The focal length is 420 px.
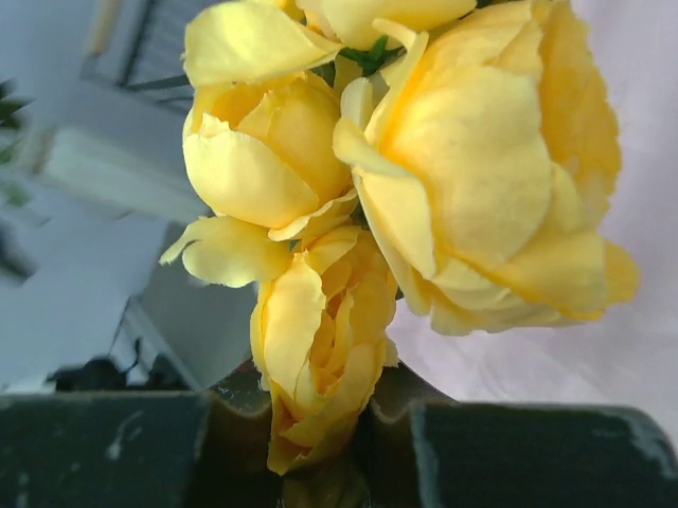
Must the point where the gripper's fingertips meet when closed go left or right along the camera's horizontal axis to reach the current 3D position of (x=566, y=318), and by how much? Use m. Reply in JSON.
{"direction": "right", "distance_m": 0.041}

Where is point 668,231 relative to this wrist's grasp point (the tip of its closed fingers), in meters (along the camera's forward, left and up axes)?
(0.077, -0.185, 0.035)

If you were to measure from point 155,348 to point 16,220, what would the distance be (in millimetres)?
290

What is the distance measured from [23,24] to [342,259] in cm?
73.5

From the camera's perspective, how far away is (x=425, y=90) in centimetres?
6.7

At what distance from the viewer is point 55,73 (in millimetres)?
603

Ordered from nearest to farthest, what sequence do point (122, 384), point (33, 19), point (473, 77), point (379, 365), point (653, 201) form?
1. point (473, 77)
2. point (379, 365)
3. point (653, 201)
4. point (122, 384)
5. point (33, 19)

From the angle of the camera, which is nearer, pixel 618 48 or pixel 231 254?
pixel 231 254

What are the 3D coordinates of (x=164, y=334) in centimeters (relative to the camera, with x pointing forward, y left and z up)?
(64.6, 27.2, -12.1)

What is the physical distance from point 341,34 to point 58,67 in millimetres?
712

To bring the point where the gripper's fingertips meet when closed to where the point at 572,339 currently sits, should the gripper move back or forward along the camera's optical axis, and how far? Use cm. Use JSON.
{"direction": "forward", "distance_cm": 9.9}

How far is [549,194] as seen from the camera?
60 mm

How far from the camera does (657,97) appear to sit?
0.803ft

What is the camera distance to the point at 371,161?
7.0 cm

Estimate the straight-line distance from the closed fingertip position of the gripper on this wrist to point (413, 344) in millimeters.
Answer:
192

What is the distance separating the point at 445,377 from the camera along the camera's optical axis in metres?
0.30

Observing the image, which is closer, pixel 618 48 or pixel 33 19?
pixel 618 48

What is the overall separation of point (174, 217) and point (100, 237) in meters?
0.21

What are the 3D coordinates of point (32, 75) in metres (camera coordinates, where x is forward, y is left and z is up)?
(0.591, 0.442, 0.262)

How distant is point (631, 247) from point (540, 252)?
22.1 centimetres

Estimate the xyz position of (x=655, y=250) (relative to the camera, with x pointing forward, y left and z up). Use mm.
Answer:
(228, -176, 4)

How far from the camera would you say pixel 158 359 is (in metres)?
0.63

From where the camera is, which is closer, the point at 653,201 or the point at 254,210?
the point at 254,210

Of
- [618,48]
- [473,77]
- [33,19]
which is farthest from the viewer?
[33,19]

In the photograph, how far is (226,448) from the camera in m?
0.03

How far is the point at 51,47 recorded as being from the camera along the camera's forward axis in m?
0.59
